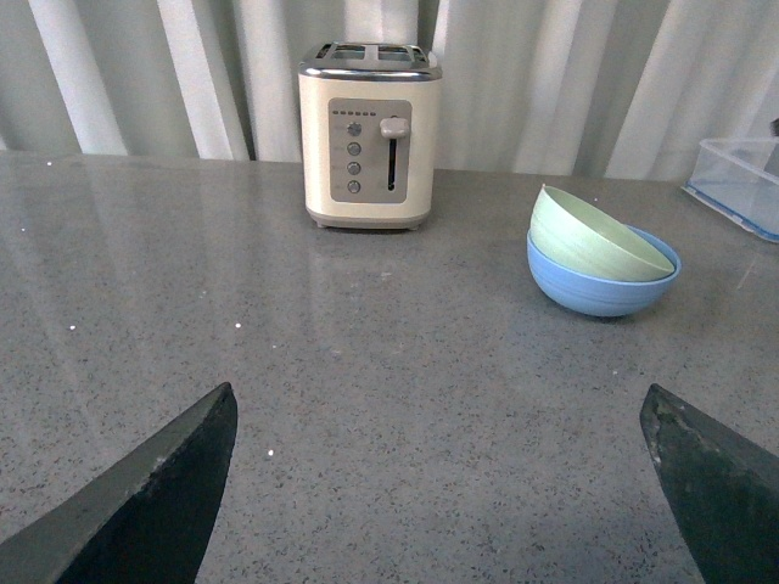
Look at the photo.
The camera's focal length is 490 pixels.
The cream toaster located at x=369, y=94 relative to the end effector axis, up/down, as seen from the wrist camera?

Up by 0.005 m

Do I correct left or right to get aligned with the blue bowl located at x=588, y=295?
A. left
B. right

B

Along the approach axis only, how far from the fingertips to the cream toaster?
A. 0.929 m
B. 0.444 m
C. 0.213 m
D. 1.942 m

B

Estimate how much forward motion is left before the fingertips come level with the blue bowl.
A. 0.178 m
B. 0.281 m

B

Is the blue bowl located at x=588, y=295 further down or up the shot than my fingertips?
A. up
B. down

A

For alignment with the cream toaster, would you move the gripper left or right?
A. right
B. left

B

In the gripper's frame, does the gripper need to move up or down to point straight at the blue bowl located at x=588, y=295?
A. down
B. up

A

